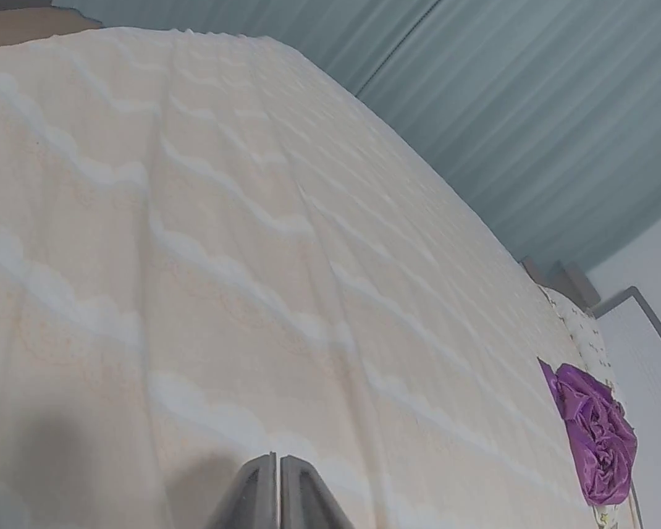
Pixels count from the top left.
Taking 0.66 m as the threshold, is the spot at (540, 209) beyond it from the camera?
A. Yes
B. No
A
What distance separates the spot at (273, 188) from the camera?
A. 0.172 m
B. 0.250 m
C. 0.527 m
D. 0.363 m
B
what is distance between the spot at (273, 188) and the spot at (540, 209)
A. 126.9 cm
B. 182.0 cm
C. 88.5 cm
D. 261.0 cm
B
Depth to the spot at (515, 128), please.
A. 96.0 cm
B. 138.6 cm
B
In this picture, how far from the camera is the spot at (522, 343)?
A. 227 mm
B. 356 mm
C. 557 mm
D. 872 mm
C
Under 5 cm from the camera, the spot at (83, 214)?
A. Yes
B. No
B
